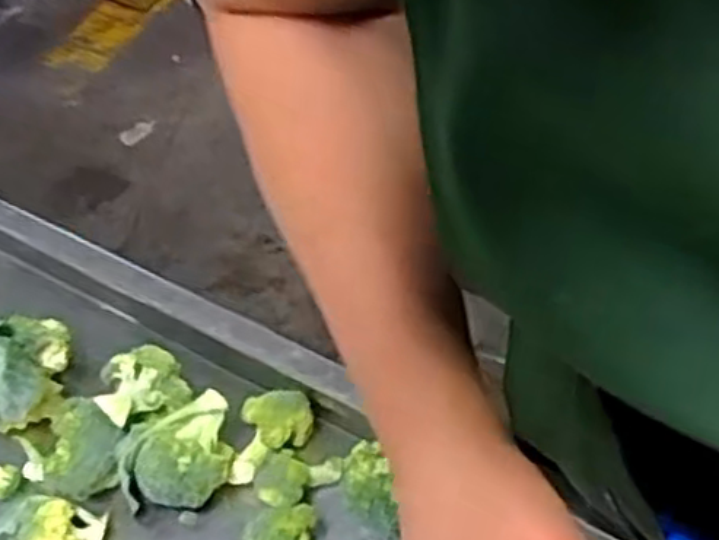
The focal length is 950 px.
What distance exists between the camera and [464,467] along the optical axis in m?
0.314

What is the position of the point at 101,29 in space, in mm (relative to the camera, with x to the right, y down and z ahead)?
(-553, -516, 2065)

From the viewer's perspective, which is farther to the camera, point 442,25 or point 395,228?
point 395,228

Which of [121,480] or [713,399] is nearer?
[713,399]

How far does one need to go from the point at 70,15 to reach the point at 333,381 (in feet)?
6.185

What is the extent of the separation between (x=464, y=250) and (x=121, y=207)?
1.549 meters

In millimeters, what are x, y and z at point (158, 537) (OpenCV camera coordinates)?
(-117, 156, 569)

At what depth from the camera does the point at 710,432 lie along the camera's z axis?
0.245 meters

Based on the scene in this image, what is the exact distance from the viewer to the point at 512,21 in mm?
213

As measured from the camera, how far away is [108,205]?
1.747 m

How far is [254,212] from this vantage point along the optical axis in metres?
1.559

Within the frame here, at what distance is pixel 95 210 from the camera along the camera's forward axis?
1.739 metres

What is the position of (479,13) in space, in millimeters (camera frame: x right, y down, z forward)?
(28, -59, 218)

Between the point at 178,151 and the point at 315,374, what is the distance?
48.75 inches

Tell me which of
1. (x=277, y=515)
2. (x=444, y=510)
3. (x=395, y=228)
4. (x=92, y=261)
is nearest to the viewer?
(x=444, y=510)

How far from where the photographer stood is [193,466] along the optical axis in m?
0.542

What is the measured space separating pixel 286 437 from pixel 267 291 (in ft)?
3.457

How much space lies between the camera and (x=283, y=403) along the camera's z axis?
22.68 inches

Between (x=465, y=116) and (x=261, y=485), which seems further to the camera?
(x=261, y=485)

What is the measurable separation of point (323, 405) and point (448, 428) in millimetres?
259

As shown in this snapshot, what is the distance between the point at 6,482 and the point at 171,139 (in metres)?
1.265

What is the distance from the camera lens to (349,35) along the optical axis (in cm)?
39.9

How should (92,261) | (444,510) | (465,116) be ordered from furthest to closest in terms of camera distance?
(92,261) → (444,510) → (465,116)
